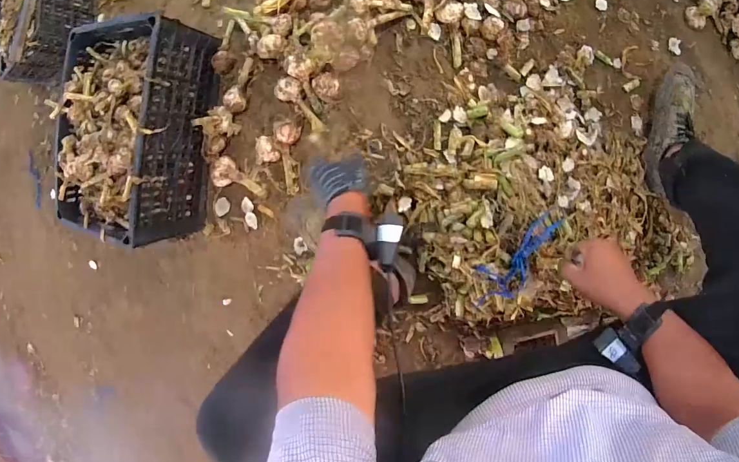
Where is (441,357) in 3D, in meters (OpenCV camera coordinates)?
(0.146, 0.254, 0.758)

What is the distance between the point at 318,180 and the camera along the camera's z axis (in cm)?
54.9

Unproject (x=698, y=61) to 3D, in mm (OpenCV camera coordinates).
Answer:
(647, -303, 512)

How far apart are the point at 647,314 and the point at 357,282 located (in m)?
0.342

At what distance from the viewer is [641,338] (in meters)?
0.363

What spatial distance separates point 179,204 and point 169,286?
268 mm

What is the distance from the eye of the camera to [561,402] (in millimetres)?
316

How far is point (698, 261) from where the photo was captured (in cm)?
58.3

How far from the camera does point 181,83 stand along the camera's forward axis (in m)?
0.652

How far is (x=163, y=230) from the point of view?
2.300ft

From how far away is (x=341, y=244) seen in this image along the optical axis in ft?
1.505

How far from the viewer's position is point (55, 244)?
3.112ft

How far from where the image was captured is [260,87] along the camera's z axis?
716 millimetres

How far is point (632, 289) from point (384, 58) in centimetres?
54.8

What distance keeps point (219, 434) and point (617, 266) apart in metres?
0.500

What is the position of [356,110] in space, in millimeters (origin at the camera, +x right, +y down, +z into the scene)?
(-22, -217, 692)

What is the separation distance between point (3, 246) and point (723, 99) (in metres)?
2.208
